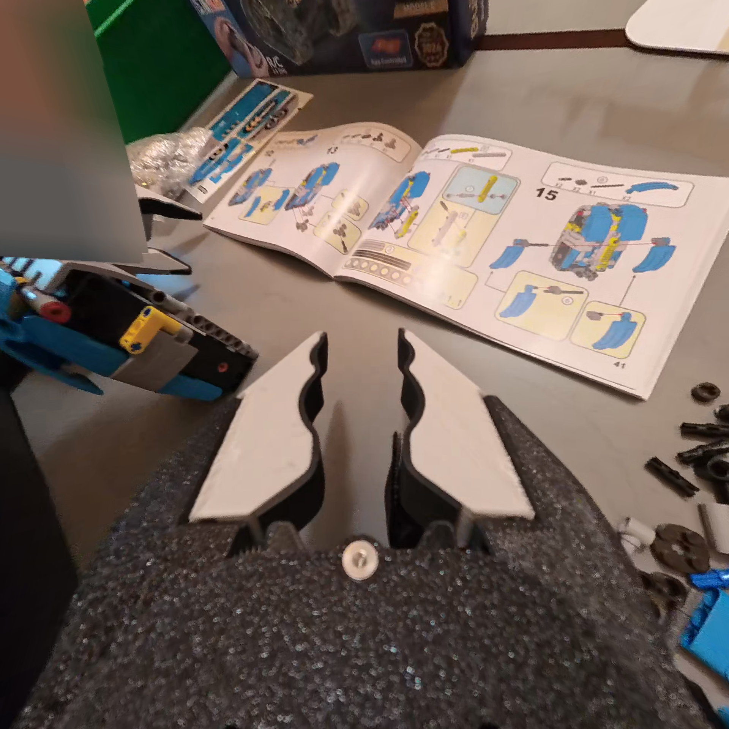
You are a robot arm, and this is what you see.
**Is the model at (130, 339) nearer the camera than the booklet at (493, 244) is? Yes or no?**
yes

**Could you estimate how far the surface at (164, 722) is from the camera? Tell me briefly.**
Depth: 3.7 centimeters.

**what is distance of the surface at (626, 39) to the camera
Tell me briefly.**
21.5 centimeters.

**Determine whether the surface at (67, 336) is positioned farther from the camera than the surface at (467, 441). Yes or no?**
yes

**Estimate how far from the lens the surface at (470, 418) is. Tell me briefly.**
8.5 centimeters or so.

**i need the depth for the surface at (499, 99)
Tell me briefly.**
About 23.5 centimeters from the camera.

**Say the depth of the surface at (517, 297). Tell me briefly.**
16.8 centimeters from the camera.

**need distance the model at (130, 339) to the surface at (499, 99)
Tell me briefly.**
~30.2 centimeters

